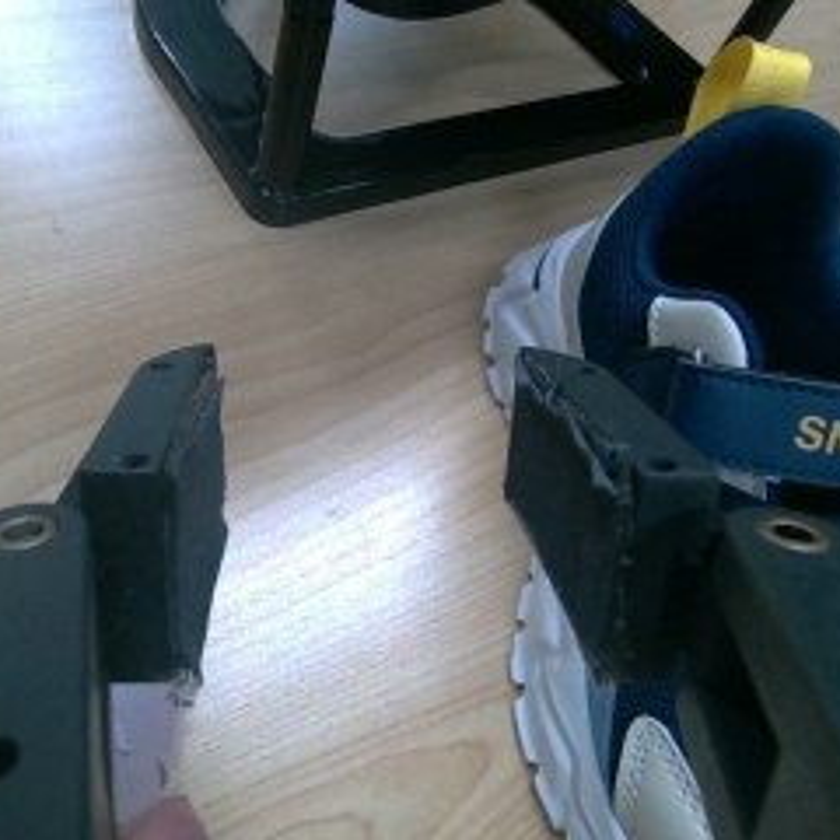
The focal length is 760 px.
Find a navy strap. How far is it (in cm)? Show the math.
Pixel: (785, 428)
Opposite edges: (777, 476), (788, 378)
Apparent size = √((788 - 777)² + (476 - 378)²) = 99 px
Real size ≈ 2.0 cm
Depth = focal length · real size / apparent size = 760 · 2.0 / 99 = 15.4 cm
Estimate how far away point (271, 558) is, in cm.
21.3
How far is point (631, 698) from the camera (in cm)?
16.8
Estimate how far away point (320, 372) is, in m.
0.251
